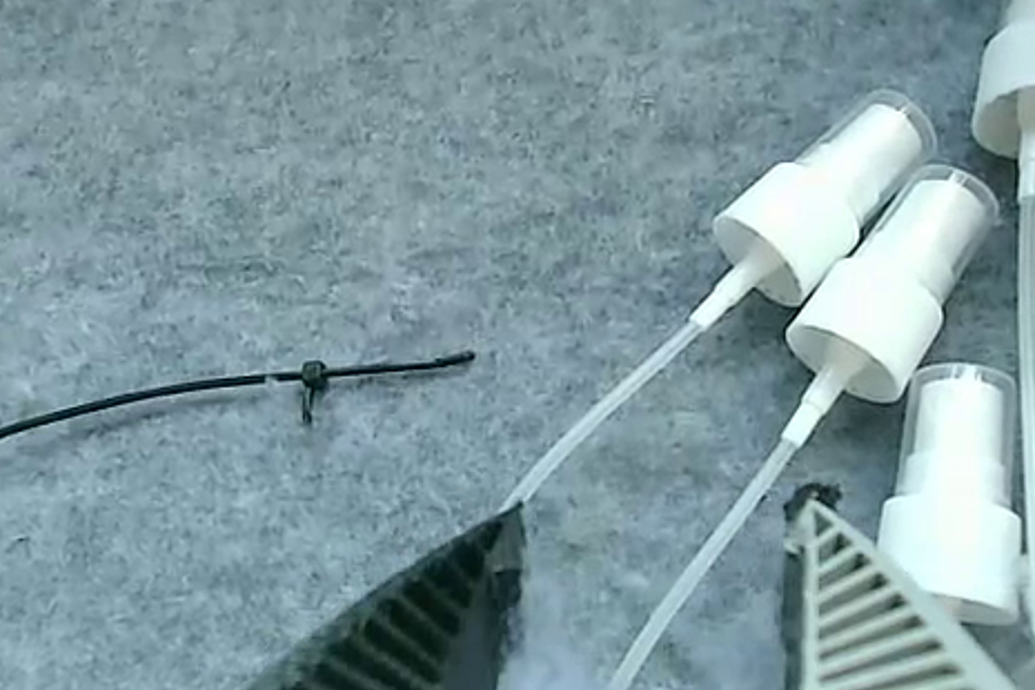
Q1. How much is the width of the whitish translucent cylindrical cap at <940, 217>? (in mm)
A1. ~17 mm

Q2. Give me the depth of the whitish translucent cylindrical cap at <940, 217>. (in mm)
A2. ~182 mm

